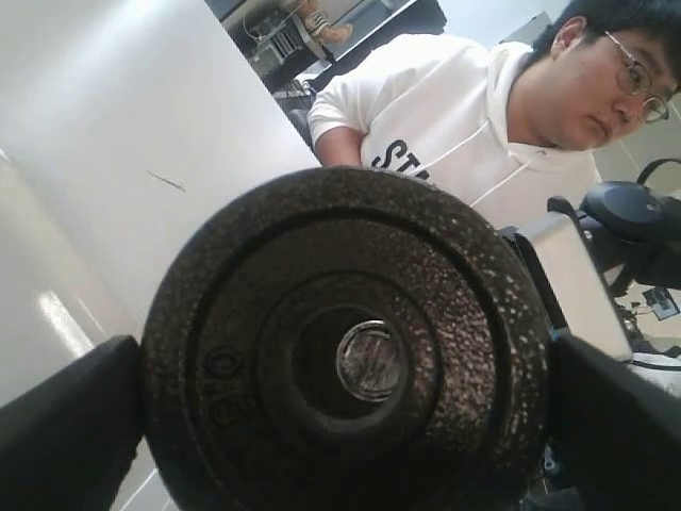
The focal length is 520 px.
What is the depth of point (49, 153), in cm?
30.2
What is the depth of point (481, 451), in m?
0.105
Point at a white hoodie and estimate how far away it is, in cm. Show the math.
Pixel: (427, 98)
Endpoints: (360, 65), (598, 177)
Apparent span = √((598 − 360)² + (177 − 65)²) = 263 px
Physical span ≈ 45.2 cm
Depth = focal length × physical span / apparent span = 520 × 45.2 / 263 = 89.4 cm
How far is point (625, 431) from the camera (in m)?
0.088
